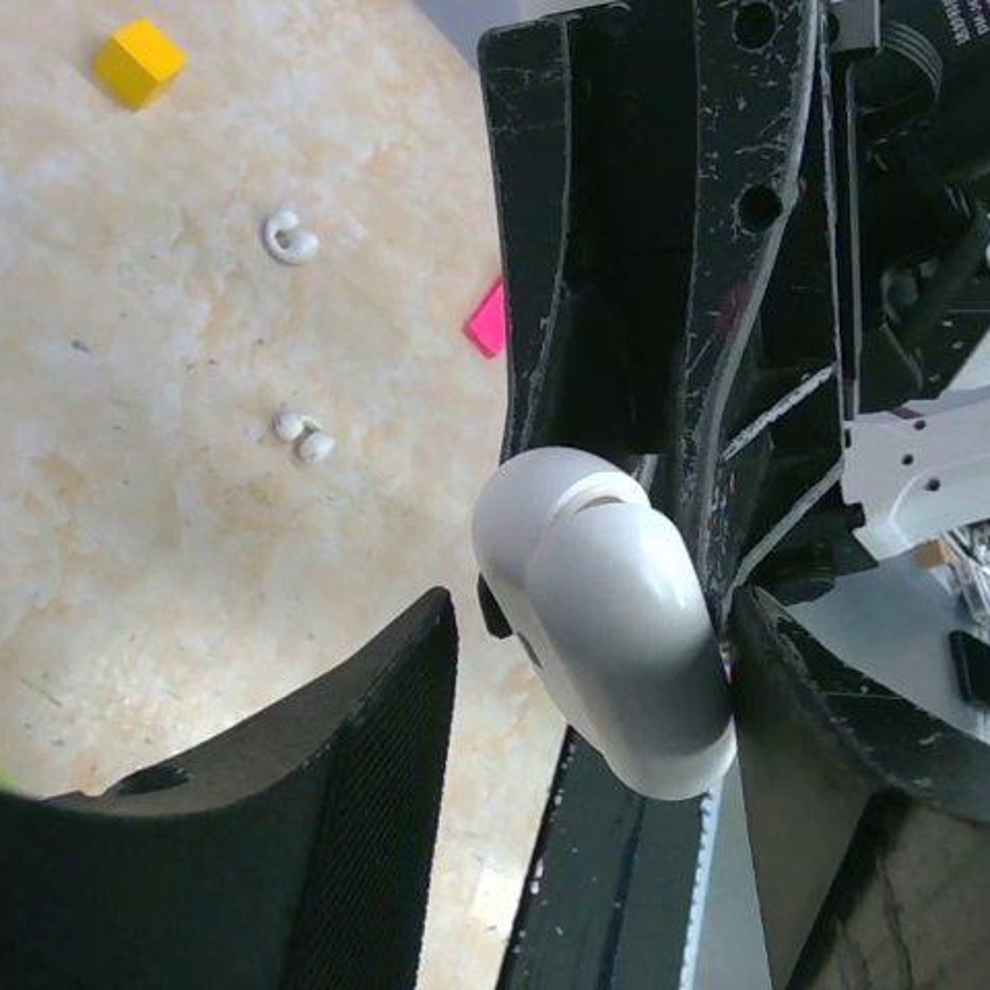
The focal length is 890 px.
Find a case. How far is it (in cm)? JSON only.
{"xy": [615, 642], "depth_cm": 12.0}
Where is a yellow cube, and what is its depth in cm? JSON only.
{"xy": [139, 62], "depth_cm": 39.7}
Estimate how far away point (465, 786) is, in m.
0.432
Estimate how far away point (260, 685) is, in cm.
37.3
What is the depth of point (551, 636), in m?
0.122
